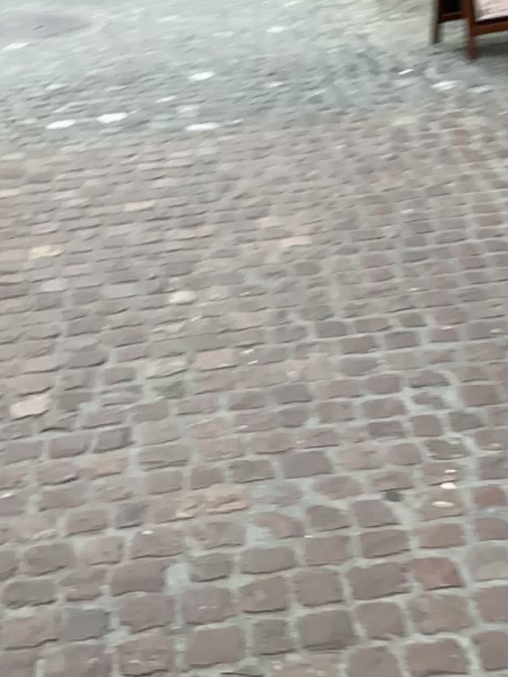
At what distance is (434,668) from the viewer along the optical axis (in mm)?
2278

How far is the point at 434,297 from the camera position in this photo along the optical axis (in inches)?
142

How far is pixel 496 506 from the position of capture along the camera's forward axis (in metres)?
2.69

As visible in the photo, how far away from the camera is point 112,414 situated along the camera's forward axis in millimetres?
3149

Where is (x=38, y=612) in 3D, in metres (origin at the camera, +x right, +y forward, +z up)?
(-0.38, 2.49, -0.48)

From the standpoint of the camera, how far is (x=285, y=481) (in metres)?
2.83

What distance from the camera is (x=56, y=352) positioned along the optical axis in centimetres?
346

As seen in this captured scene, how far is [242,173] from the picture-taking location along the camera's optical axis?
4655 millimetres

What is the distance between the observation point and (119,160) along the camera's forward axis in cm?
485

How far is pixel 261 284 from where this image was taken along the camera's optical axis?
3.78m
